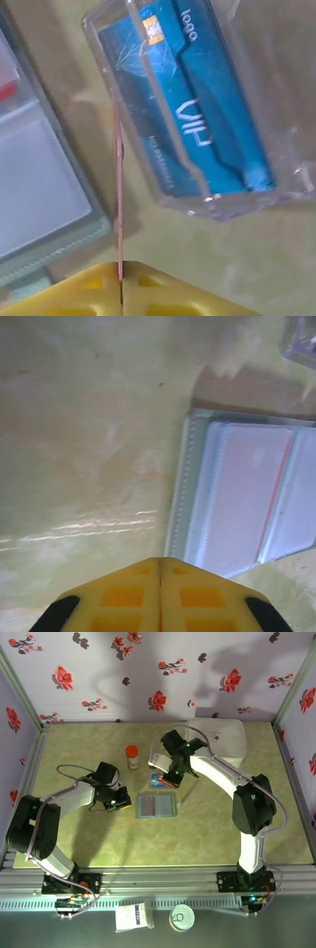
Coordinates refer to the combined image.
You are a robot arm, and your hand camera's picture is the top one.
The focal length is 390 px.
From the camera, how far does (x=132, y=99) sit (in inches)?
7.13

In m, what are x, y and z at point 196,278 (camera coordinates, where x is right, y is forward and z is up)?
(0.021, 0.217, -0.065)

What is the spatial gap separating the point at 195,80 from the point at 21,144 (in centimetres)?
8.6

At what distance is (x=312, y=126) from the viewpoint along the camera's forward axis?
0.697 feet

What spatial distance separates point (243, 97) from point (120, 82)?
0.059 metres

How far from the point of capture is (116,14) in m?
0.183

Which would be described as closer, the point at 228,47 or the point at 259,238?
the point at 228,47

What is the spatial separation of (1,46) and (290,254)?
186 millimetres

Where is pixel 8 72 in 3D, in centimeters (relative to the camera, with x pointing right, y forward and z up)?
(-6.9, 17.0, 4.0)

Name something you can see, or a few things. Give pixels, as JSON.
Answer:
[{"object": "clear box", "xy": [308, 42]}, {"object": "thin card", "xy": [117, 189]}]

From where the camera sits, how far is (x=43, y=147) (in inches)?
7.11

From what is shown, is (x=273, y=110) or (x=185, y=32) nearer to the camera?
(x=185, y=32)

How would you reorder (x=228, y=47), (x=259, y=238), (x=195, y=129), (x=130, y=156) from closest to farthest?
(x=228, y=47), (x=195, y=129), (x=130, y=156), (x=259, y=238)

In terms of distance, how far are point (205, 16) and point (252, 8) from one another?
2.41 inches

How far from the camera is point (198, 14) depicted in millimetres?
147

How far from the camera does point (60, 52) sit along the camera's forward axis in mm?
182

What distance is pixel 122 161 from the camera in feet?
0.647

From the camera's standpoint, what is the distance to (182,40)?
154 mm
